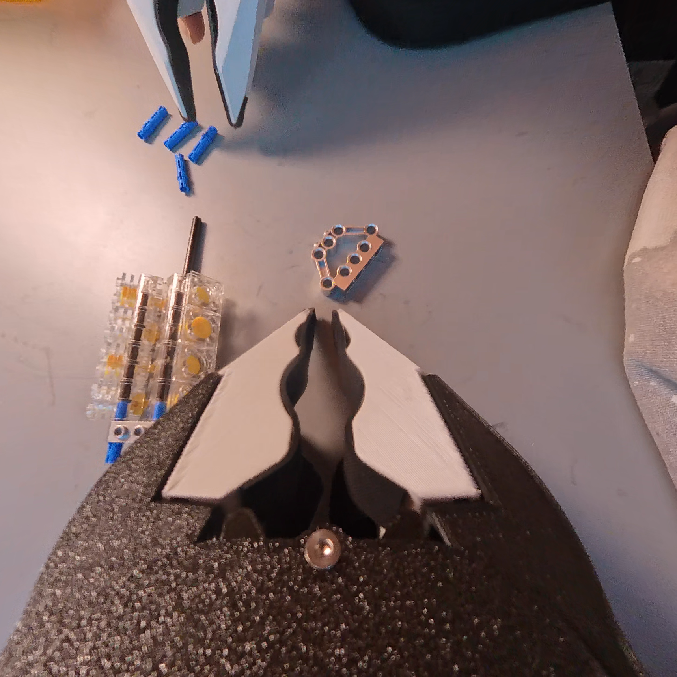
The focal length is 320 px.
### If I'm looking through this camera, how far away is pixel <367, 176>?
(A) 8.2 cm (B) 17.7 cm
(B) 17.7 cm

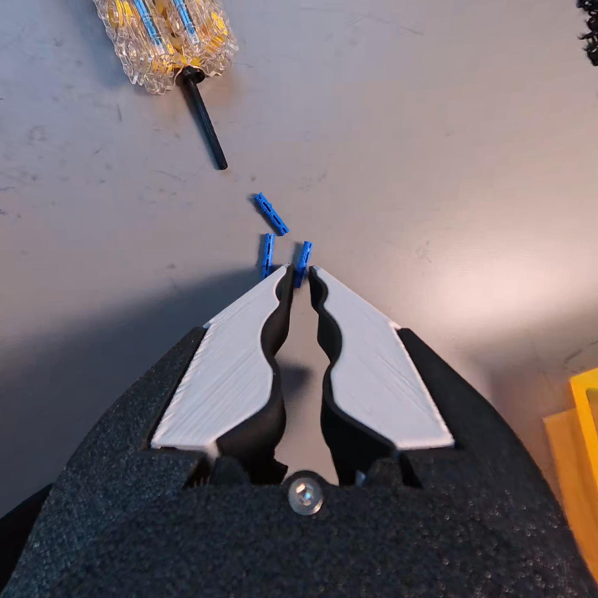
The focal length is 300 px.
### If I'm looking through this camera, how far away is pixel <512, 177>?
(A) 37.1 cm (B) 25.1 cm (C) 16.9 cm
(C) 16.9 cm

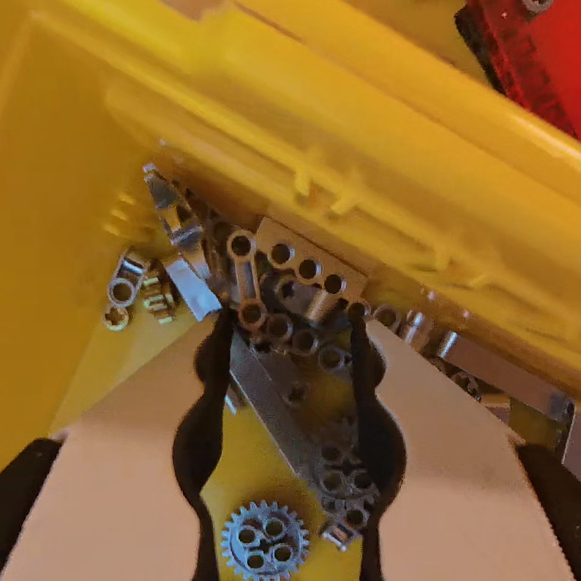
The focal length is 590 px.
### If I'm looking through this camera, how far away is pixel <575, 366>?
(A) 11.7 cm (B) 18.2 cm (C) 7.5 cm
(A) 11.7 cm

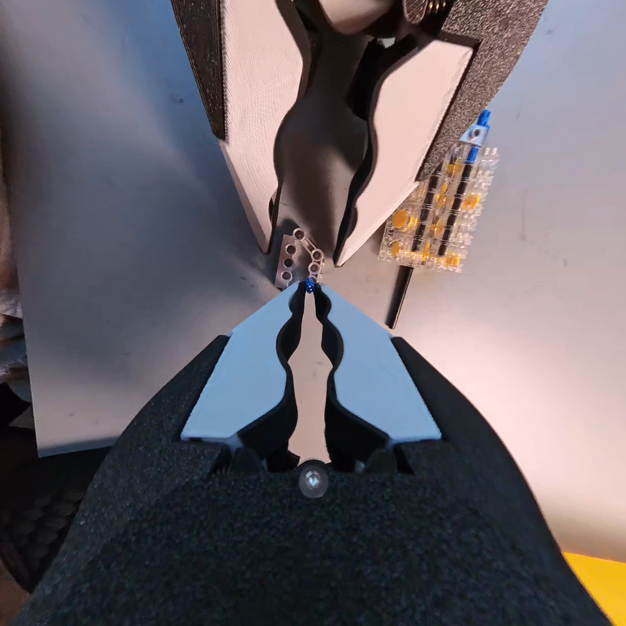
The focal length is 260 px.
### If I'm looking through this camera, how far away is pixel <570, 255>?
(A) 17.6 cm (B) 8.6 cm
(A) 17.6 cm

